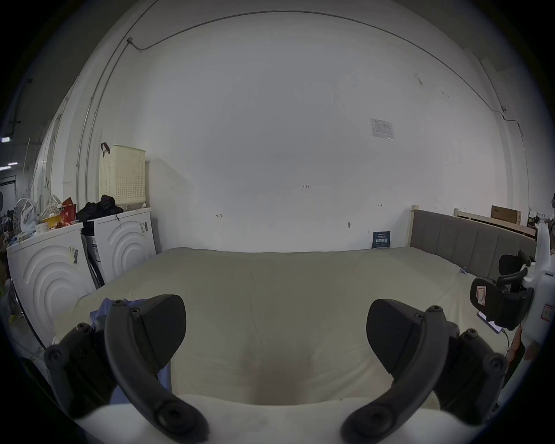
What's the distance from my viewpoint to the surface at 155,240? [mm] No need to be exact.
1220 mm
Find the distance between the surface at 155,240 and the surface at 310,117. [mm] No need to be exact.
1653 mm
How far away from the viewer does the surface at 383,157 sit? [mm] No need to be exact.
1061 mm
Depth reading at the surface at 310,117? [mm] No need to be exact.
1032 mm
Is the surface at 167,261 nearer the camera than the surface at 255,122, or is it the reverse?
The surface at 167,261
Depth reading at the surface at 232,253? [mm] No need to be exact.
1114 mm
